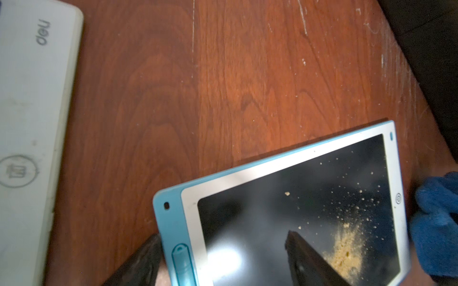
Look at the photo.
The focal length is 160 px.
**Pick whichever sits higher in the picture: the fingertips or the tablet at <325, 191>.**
the tablet at <325, 191>

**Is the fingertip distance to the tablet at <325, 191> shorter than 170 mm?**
yes

